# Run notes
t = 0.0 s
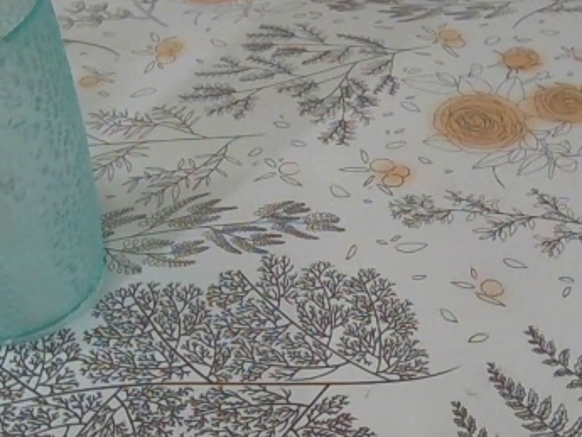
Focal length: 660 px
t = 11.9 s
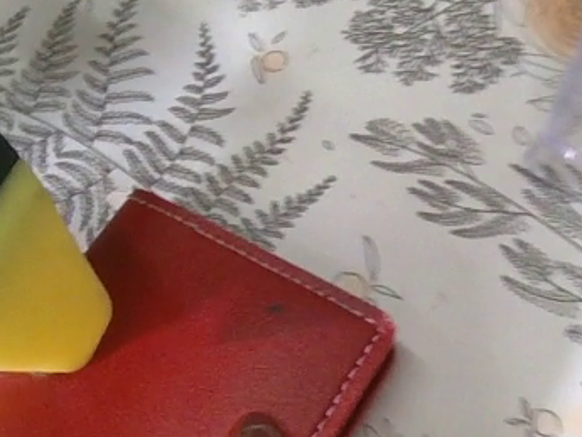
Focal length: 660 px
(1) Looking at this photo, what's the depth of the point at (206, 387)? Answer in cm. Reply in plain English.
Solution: The point at (206, 387) lies at roughly 12.9 cm from the camera.
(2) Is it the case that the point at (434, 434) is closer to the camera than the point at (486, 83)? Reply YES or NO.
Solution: YES
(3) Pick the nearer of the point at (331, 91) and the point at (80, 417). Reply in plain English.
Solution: Of the point at (80, 417) and the point at (331, 91), the one nearer the lens is the point at (80, 417).
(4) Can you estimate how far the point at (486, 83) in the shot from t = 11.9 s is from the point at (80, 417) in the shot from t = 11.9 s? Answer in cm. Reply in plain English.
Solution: As the crow flies, the point at (80, 417) in the shot from t = 11.9 s to the point at (486, 83) in the shot from t = 11.9 s is 12.7 cm.
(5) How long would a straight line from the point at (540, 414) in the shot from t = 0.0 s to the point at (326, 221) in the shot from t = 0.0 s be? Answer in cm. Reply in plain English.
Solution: The real-world distance between the point at (540, 414) in the shot from t = 0.0 s and the point at (326, 221) in the shot from t = 0.0 s is approximately 10.1 cm.
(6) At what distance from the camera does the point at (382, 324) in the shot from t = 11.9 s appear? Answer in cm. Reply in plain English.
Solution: The point at (382, 324) in the shot from t = 11.9 s is at a depth of 13.1 cm.
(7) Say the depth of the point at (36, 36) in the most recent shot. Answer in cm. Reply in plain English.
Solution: Looking through the camera, the point at (36, 36) in the most recent shot is about 21.6 cm away.
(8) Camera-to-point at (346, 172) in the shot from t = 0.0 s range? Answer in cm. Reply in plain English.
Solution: The camera sees the point at (346, 172) in the shot from t = 0.0 s at a depth of 26.2 cm.
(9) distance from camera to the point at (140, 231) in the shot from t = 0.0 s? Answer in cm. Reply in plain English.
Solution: The distance from the camera to the point at (140, 231) in the shot from t = 0.0 s comes out to 24.6 cm.
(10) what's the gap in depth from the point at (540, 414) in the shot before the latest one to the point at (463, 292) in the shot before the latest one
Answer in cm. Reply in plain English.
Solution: Compared with the point at (540, 414) in the shot before the latest one, the point at (463, 292) in the shot before the latest one is farther from the lens by 3.4 cm.
